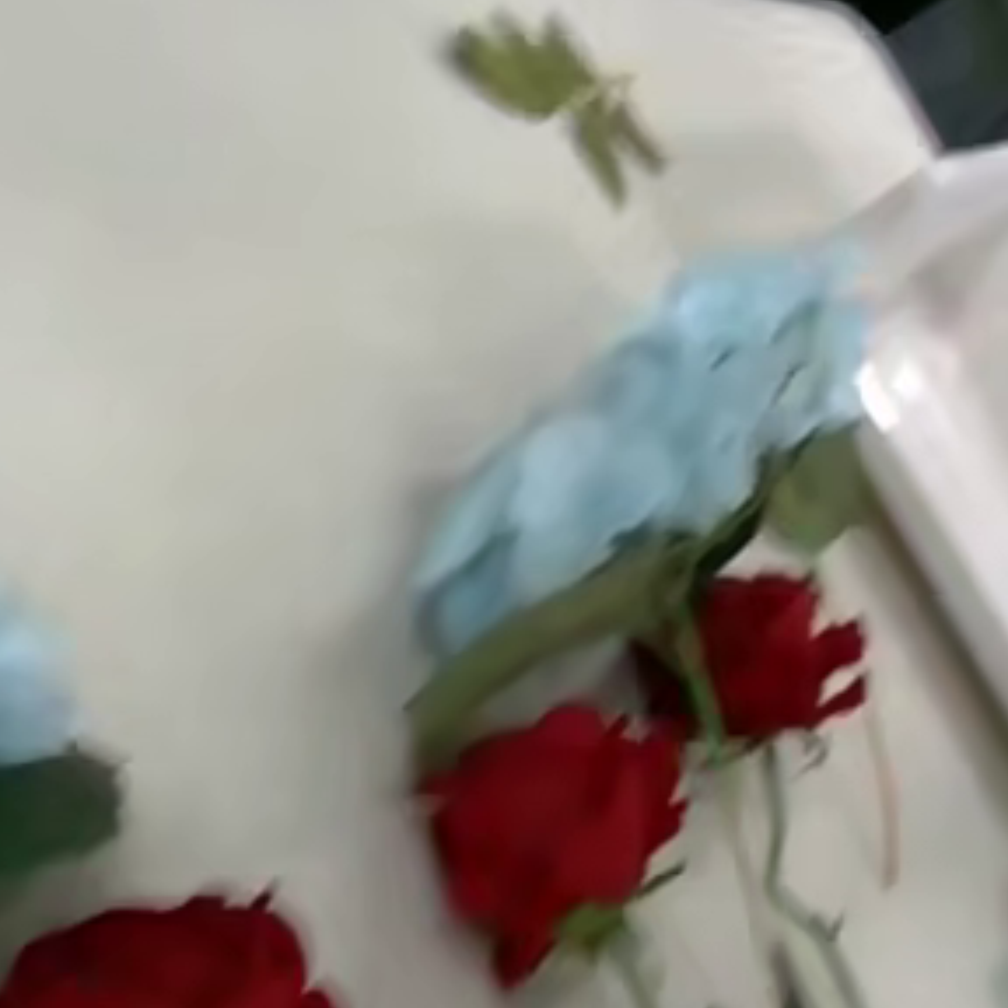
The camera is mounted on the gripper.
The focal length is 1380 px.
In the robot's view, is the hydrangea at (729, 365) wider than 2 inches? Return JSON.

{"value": true}

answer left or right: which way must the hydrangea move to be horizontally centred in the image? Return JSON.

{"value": "left"}

